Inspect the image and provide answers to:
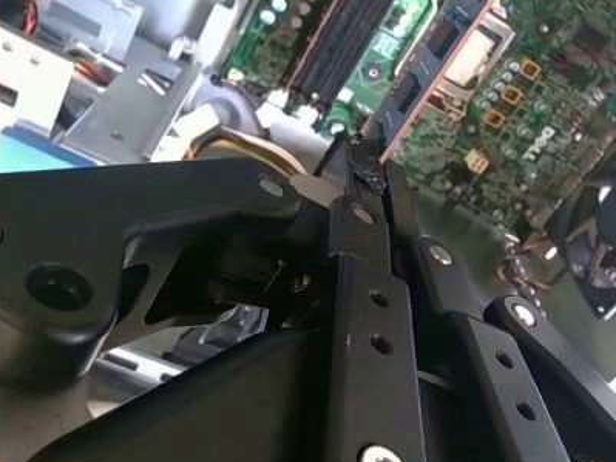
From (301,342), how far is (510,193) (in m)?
0.36

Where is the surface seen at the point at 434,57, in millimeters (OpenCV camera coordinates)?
(36, -49, 169)

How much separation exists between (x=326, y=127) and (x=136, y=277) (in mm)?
312

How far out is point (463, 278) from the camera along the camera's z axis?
0.12m

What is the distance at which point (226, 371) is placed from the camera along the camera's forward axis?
0.08 m

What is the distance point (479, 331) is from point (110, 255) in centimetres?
5.6

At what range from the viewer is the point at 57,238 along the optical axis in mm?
77

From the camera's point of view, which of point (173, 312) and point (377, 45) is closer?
point (173, 312)

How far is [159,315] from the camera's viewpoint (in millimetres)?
102

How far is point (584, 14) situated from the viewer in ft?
1.15

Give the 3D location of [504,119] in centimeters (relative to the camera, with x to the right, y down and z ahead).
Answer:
(12.8, -7.2, 38.8)

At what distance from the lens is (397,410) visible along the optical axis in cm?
7.2

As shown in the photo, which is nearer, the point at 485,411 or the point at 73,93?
the point at 485,411

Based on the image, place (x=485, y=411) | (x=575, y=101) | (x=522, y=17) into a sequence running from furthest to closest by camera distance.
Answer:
(x=575, y=101) > (x=522, y=17) > (x=485, y=411)

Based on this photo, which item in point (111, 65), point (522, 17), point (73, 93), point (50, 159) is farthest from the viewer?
point (522, 17)

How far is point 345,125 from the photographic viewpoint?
39.2 cm

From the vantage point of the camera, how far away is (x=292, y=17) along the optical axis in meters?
0.35

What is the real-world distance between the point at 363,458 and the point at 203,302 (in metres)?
0.05

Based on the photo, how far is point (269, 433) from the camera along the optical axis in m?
0.07

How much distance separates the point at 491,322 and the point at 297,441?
5.3cm

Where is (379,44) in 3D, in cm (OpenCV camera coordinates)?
(4.3, -11.3, 36.5)

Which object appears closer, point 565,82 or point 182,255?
point 182,255

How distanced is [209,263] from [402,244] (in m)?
0.04
